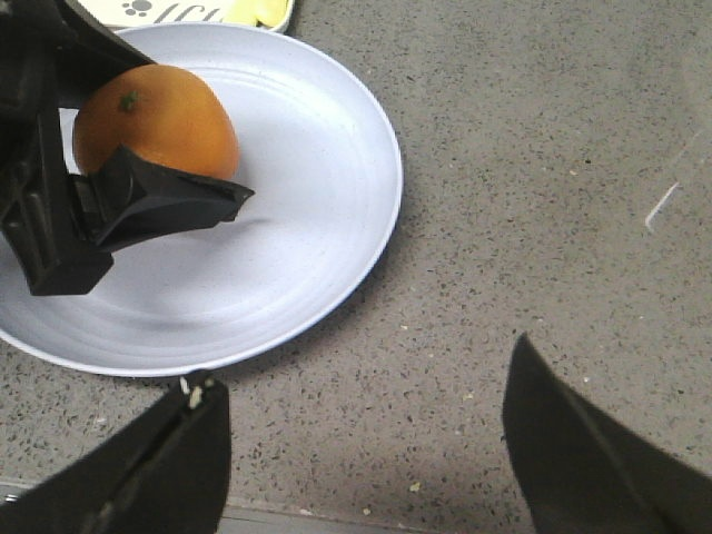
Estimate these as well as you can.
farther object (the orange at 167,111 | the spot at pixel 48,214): The orange at 167,111
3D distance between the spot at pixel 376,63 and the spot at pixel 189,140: 175 millimeters
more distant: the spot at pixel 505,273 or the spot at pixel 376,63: The spot at pixel 376,63
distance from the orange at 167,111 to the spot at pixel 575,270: 220 millimeters
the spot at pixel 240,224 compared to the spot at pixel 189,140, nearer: The spot at pixel 189,140
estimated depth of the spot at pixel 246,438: 239 millimeters
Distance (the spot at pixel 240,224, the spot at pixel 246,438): 114 millimeters
